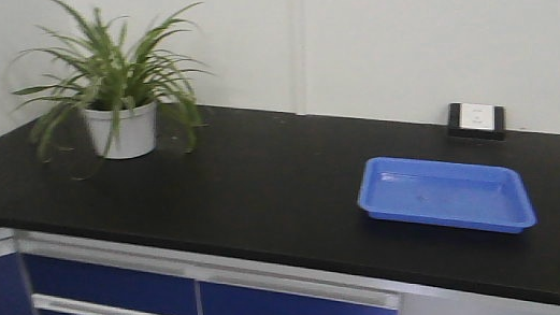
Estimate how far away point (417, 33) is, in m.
1.43
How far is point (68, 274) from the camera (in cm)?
108.1
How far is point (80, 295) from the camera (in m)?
1.10
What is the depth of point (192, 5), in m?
1.53
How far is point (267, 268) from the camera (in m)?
0.94
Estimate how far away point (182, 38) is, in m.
1.57
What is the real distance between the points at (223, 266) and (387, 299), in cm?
30.6
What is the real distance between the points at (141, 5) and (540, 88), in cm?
116.6
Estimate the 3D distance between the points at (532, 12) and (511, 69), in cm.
15.3
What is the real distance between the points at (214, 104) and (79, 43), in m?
0.47
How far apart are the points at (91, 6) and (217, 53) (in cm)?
41.8
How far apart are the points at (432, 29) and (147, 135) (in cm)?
81.8
